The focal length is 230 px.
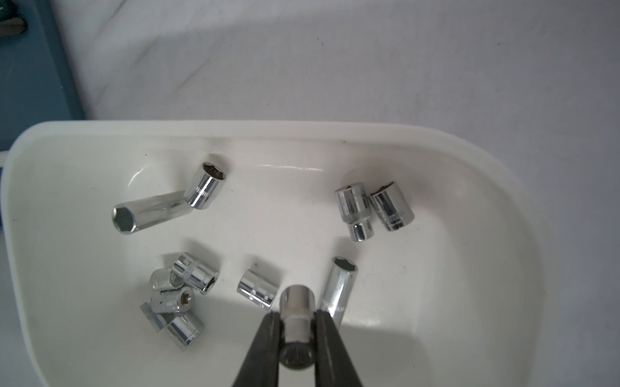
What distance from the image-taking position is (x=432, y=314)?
13.8 centimetres

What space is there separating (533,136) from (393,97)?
0.069 meters

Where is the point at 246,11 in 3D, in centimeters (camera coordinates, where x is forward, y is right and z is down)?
(13.7, -3.9, -10.3)

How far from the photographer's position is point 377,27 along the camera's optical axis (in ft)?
0.410

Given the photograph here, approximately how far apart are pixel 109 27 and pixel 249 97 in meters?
0.120

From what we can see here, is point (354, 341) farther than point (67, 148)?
Yes

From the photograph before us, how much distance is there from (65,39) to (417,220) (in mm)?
279

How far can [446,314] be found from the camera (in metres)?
0.136

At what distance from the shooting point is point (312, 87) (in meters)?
0.135

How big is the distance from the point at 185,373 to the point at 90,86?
0.215 m

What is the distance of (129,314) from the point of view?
17.2 cm

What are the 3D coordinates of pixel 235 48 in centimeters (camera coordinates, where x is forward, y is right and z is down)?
(14.2, -4.7, -8.5)

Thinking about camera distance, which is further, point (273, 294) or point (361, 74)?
point (273, 294)

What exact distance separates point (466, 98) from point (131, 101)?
215mm

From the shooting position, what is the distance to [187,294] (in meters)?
0.170

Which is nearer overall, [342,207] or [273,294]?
[342,207]

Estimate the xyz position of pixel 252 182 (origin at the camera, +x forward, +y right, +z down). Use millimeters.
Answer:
(148, -38, -7)

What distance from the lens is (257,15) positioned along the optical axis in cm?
13.6

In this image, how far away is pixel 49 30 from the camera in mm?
162

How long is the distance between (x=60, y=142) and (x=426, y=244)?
19.9cm

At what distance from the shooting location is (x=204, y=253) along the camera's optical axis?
16.5cm
